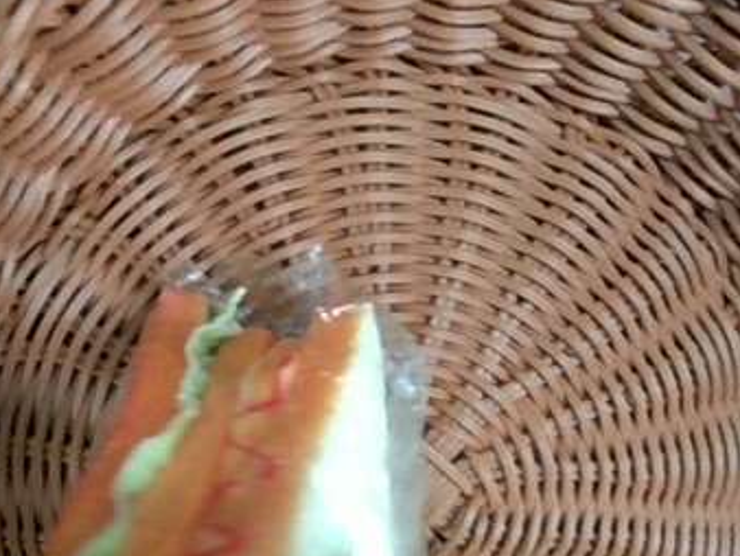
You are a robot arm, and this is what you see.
Question: Please tell me the depth of the woven basket @ x=605, y=241 as seen from the camera. [centimeters]
Answer: 22.6

Question: Not the pixel distance, the real one: how far is the surface at x=342, y=226 from the surface at x=443, y=489 (centimeters)?
Answer: 7.2

Question: Which one is more in the foreground, the surface at x=563, y=152 or the sandwich @ x=233, y=528?
Answer: sandwich @ x=233, y=528

Question: Depth of the surface at x=342, y=226 from the viewer (centimeters)?
Answer: 21.3

Question: Find the distance between the surface at x=561, y=184 and the camera. [centimeters]
Answer: 22.4

